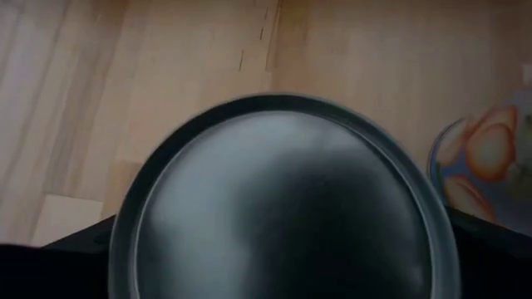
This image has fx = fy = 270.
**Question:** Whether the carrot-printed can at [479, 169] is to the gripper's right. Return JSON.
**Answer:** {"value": true}

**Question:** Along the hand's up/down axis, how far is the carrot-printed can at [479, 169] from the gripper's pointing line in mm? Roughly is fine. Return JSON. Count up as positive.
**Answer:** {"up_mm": 13}

